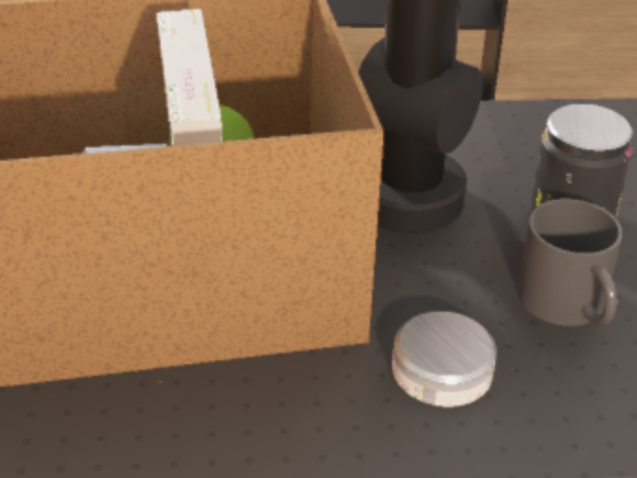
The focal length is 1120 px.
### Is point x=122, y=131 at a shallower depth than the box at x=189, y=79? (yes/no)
no

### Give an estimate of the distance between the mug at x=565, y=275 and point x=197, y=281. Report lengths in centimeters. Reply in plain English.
Around 31.9 centimetres, point to point.

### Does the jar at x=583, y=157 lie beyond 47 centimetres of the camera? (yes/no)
yes

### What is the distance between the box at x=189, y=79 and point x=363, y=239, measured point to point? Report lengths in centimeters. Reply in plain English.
About 19.2 centimetres apart.

